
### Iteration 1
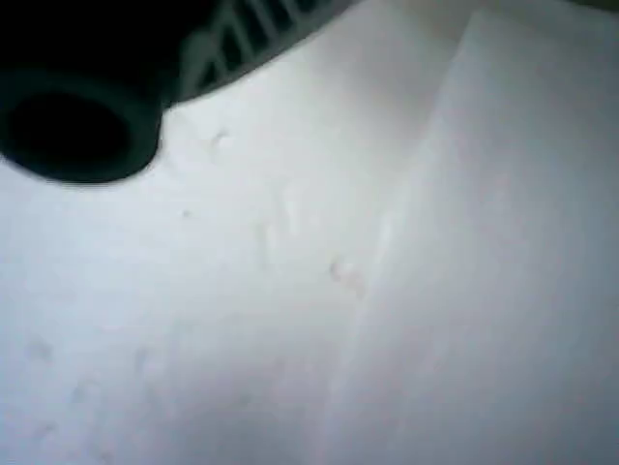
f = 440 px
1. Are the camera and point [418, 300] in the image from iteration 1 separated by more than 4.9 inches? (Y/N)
Y.

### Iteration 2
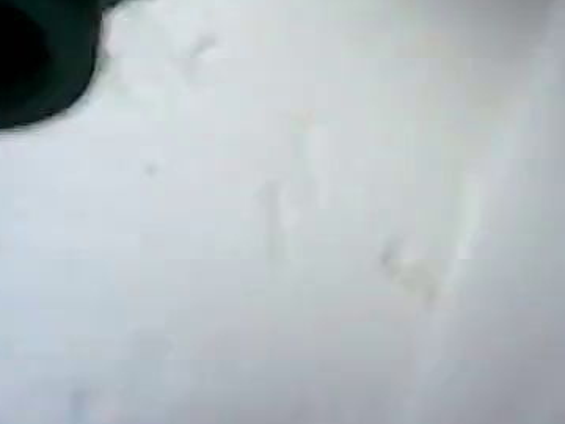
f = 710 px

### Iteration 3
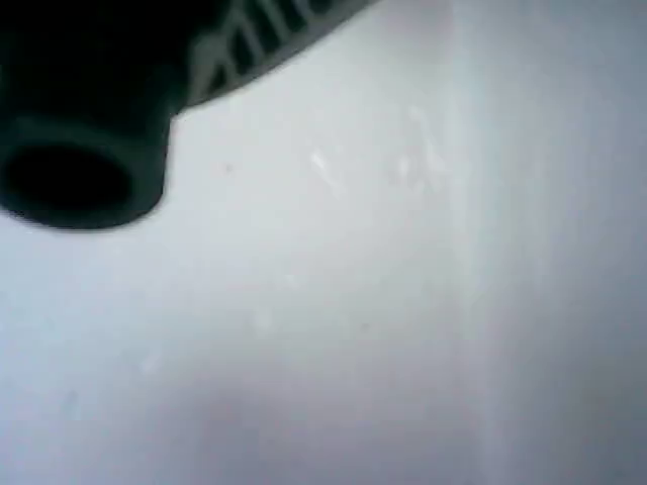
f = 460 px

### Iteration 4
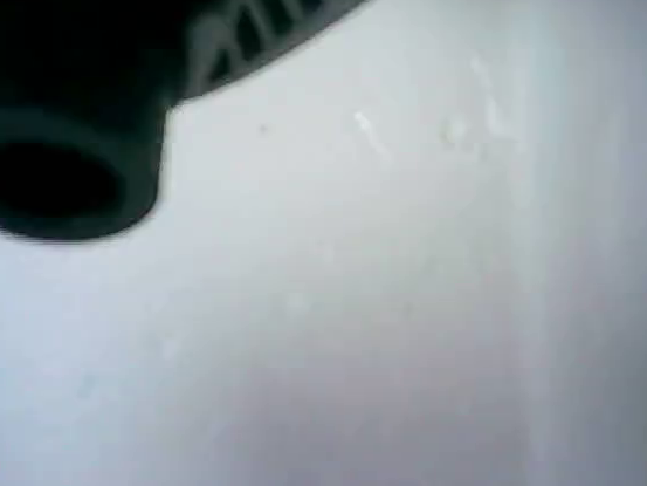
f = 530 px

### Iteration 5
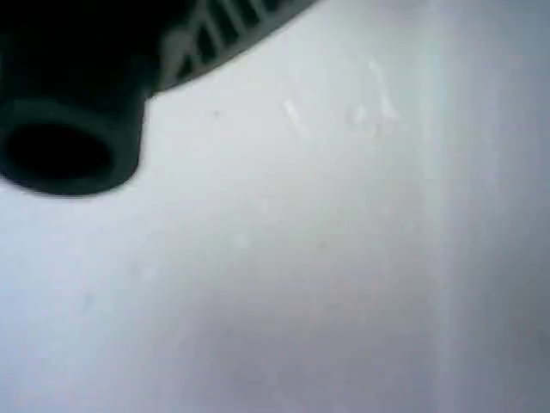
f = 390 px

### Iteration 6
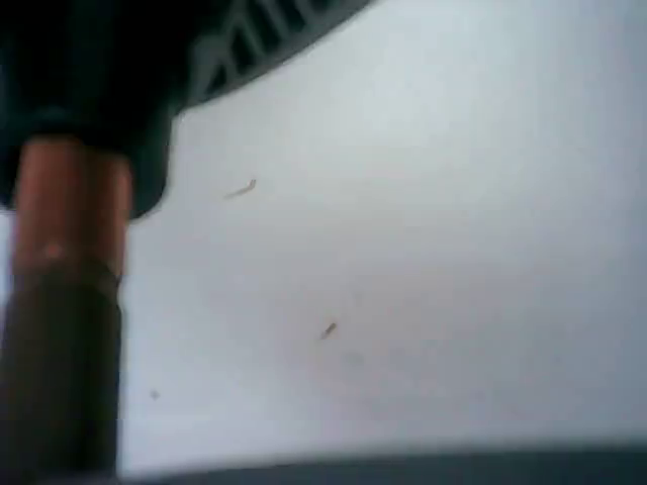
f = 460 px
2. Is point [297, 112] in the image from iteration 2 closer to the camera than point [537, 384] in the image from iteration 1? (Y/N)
Y.
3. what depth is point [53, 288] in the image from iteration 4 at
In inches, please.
8.7 inches.
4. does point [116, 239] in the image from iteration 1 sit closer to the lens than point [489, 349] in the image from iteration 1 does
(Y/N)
Y.
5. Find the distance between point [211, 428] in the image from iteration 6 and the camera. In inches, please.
8.5 inches.
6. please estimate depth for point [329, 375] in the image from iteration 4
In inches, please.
8.8 inches.
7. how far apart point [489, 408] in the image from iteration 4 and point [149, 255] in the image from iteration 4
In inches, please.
6.2 inches.
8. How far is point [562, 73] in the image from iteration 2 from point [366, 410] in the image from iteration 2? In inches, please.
5.1 inches.
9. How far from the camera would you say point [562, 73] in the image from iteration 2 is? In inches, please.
8.9 inches.
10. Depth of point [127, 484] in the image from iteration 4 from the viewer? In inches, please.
9.0 inches.
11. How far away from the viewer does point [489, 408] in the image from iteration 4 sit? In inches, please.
8.9 inches.
